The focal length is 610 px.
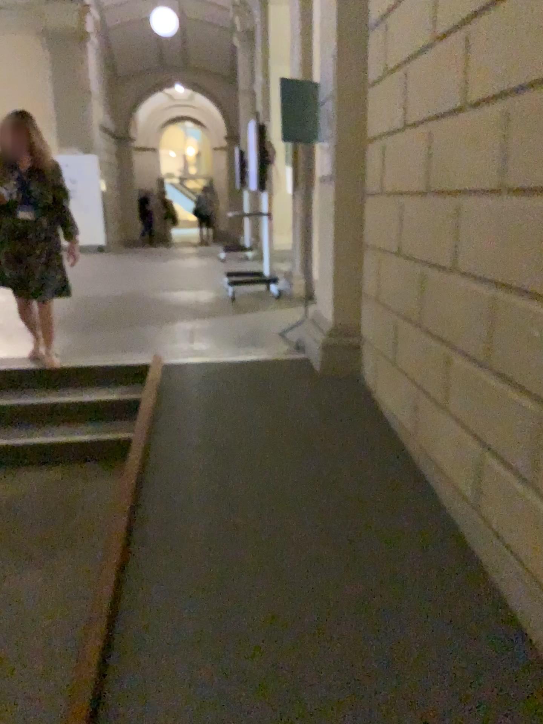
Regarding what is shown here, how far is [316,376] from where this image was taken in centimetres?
378

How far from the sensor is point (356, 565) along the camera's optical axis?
2.12m

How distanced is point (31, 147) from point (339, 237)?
204 cm

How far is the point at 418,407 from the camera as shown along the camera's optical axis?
8.90ft

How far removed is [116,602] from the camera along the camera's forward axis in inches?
77.0

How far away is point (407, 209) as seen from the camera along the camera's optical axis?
2.77 meters

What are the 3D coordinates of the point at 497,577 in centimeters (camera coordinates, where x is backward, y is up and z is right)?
(-198, -72, 74)

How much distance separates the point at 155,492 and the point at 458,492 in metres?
1.22

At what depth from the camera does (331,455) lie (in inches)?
113

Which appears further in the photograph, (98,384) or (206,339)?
(206,339)

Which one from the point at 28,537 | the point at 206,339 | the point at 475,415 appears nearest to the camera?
the point at 475,415

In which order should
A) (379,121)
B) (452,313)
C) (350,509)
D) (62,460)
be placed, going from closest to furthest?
(452,313) < (350,509) < (379,121) < (62,460)

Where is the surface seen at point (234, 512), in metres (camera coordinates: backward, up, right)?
(-2.43, -0.63, -0.14)

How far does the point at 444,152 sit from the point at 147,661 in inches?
78.5

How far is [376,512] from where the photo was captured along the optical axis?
2.42 meters

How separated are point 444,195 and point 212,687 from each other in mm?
1837

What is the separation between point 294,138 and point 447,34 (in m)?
2.01

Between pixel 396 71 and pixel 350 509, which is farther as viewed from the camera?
pixel 396 71

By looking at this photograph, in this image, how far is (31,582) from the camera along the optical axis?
238 cm

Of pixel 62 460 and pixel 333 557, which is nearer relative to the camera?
pixel 333 557

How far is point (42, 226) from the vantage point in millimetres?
3916

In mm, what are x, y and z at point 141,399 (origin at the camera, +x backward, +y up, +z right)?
(-3420, -251, -722)

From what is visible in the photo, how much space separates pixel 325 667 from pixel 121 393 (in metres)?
2.41
